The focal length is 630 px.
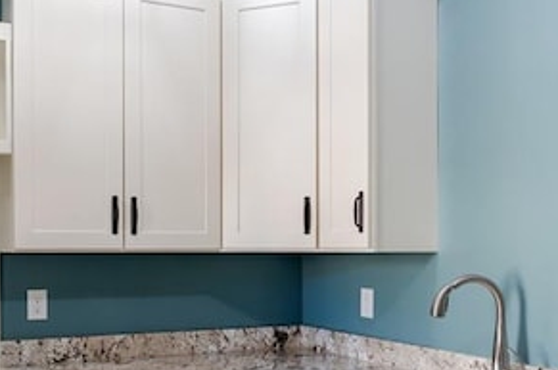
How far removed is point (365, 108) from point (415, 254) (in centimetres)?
59

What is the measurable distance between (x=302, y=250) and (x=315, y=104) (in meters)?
0.55

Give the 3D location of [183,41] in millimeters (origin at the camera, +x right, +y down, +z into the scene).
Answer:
(-378, -549, 2486)

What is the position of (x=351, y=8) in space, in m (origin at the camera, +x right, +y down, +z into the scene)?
(0.24, -0.61, 2.34)

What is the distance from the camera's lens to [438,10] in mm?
2394

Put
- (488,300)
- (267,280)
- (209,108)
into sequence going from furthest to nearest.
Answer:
1. (267,280)
2. (209,108)
3. (488,300)

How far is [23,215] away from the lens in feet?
6.98

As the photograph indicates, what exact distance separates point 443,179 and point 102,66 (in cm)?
129

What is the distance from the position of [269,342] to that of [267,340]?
1cm

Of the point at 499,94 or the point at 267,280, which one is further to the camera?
the point at 267,280

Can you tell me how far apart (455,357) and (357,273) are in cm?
61

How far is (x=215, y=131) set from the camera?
2.53 metres

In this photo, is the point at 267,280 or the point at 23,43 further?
the point at 267,280

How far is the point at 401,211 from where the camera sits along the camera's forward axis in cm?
227

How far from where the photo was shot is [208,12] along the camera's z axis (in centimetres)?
255

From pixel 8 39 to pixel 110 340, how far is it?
1234mm

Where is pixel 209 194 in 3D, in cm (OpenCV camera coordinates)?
(-28, 4, 250)

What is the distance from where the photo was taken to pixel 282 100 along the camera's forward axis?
253 cm

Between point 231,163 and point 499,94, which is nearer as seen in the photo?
point 499,94

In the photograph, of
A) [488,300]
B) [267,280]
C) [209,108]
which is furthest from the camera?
[267,280]

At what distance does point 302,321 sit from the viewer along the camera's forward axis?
3.04m

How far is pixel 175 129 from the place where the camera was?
245cm

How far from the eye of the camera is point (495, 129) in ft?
7.09
